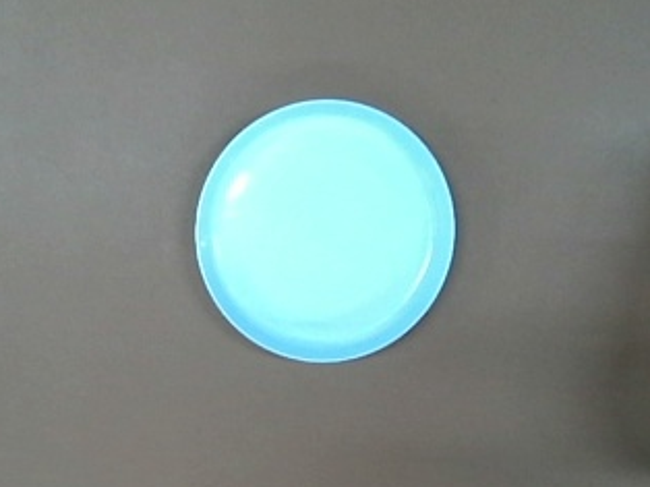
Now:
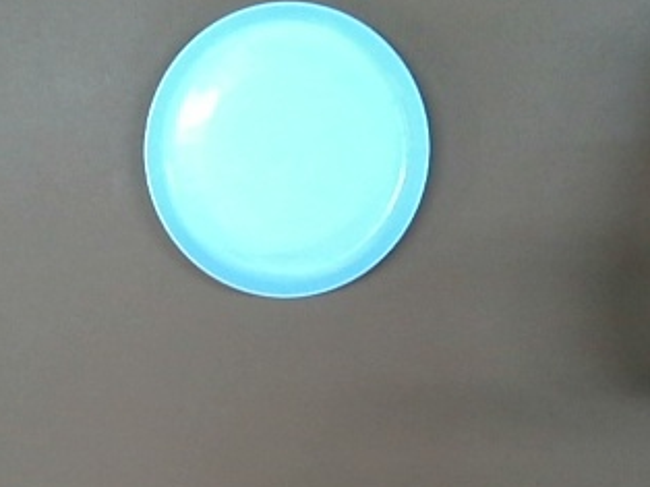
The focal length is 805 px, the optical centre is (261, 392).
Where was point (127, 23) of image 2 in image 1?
[187, 108]
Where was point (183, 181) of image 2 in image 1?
[228, 250]
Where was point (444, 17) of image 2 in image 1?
[471, 122]
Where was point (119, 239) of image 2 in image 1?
[164, 299]
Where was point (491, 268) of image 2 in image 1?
[504, 346]
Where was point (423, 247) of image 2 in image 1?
[442, 324]
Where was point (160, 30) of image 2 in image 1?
[217, 115]
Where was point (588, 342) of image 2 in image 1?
[589, 419]
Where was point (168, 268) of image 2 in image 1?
[207, 328]
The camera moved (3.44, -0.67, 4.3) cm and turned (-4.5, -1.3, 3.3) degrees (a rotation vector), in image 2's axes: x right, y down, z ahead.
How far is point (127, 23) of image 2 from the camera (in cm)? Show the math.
Same point in image 1: (187, 108)
Lens distortion: small
Corrected for the turn = (187, 108) rotated by (4.5, 1.3, -3.3) degrees = (185, 40)
Disparity in x = 185 − 127 = 58 px
Pixels from centre = 185 − 261 = -76 px
Depth = (focal length × move right − pixels from centre × move ahead) ÷ disparity = (805 × 3.44 − (-76) × 4.3) ÷ 58 = (2769.2 − (-326.8)) ÷ 58 = 3096 ÷ 58 = 53.4 cm
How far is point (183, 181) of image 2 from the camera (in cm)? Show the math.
Same point in image 1: (228, 250)
Lens distortion: small
Corrected for the turn = (228, 250) rotated by (4.5, 1.3, -3.3) degrees = (236, 186)
Disparity in x = 236 − 183 = 53 px
Pixels from centre = 236 − 261 = -25 px
Depth = (focal length × move right − pixels from centre × move ahead) ÷ disparity = (805 × 3.44 − (-25) × 4.3) ÷ 53 = (2769.2 − (-107.5)) ÷ 53 = 2876.7 ÷ 53 = 54.3 cm
